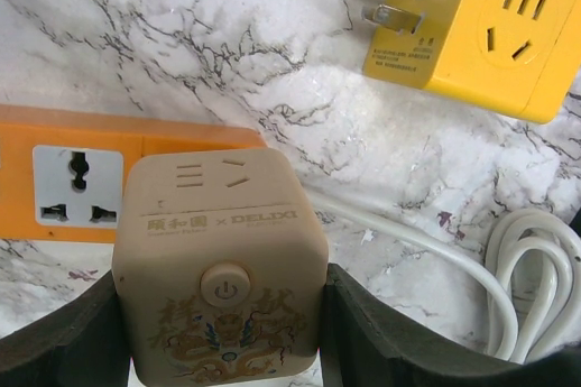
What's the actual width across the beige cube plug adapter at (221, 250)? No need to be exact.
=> 6cm
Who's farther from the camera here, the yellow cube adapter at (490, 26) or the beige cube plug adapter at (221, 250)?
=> the yellow cube adapter
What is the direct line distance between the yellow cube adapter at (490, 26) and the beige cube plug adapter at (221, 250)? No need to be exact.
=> 12cm
